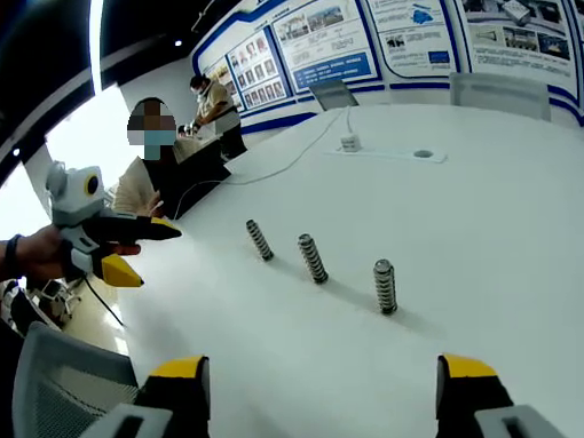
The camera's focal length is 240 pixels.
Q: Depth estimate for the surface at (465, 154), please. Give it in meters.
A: 0.367 m.
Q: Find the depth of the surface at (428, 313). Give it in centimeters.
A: 16.6 cm.
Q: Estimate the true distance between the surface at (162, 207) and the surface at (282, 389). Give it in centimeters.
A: 56.9 cm.
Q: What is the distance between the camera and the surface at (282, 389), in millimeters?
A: 159 mm.
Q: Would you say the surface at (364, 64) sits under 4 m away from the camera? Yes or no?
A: Yes.
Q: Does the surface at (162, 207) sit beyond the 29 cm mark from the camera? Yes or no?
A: Yes.
